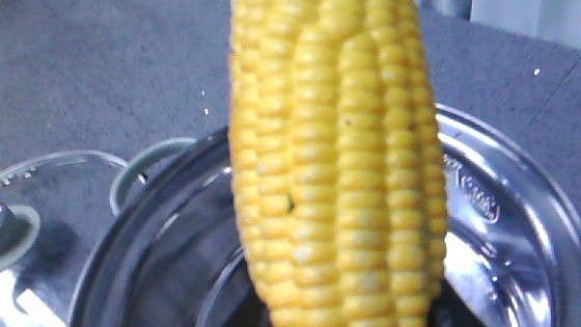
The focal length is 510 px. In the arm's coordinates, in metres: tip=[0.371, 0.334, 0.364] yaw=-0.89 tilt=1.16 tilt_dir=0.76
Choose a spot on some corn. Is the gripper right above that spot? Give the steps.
Corn: at (339, 184)
Where the gripper would land: (339, 301)
Error right in the picture: about 0.009 m
Error up in the picture: about -0.003 m
Picture right, in the arm's axes = (cos(yaw), sin(yaw)) = (cos(-0.89), sin(-0.89)) = (0.629, -0.777)
Picture up, in the arm's axes = (-sin(yaw), cos(yaw)) = (0.777, 0.629)
Move = error right * picture right + error up * picture up = 0.009 * (0.629, -0.777) + (-0.003) * (0.777, 0.629) = (0.003, -0.009) m
New position = tip + move = (0.371, 0.334) + (0.003, -0.009) = (0.374, 0.325) m
Distance to move = sqrt(0.003^2 + (-0.009)^2) = 0.009 m
Lined up (within 0.02 m)? 0.009 < 0.02, so yes
